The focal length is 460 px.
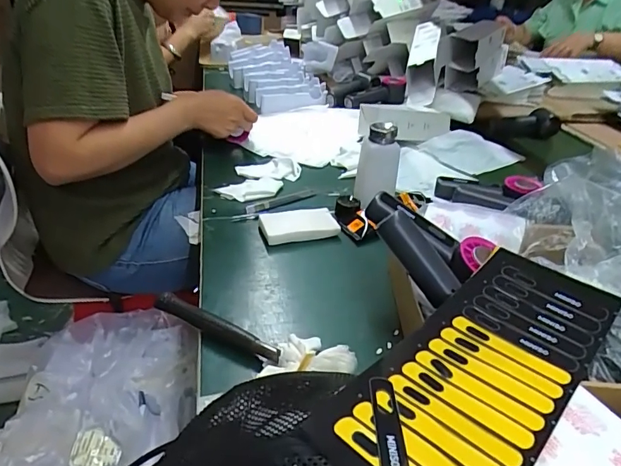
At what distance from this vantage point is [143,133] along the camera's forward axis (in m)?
0.71

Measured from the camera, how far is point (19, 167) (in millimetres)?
745

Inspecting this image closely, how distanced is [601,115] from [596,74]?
0.665 ft

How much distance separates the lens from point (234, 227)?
2.120 ft

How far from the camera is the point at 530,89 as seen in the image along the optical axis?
119.2 centimetres

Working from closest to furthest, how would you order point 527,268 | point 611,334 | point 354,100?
point 611,334 < point 527,268 < point 354,100

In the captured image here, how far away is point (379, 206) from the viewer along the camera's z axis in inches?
19.57

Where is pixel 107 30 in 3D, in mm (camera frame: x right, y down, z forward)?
(-296, -295, 653)

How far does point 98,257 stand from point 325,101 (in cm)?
60.8

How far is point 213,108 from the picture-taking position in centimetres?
77.4

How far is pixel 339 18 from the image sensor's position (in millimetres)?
1192

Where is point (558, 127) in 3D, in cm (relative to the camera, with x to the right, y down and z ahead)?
(57.1, -24.4, 107.3)

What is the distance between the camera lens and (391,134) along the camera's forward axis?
0.65 meters

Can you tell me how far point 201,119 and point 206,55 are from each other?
0.75 m

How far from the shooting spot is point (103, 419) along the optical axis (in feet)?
2.12

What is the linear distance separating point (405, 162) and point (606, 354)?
55.4cm

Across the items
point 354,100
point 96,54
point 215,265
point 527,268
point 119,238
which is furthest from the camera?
point 354,100

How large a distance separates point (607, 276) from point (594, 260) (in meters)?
0.02

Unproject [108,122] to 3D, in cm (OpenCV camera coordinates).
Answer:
(-30.6, -16.7, 68.2)

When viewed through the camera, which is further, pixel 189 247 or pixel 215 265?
pixel 189 247

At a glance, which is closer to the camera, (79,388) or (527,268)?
(527,268)

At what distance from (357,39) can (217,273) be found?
88.4 centimetres
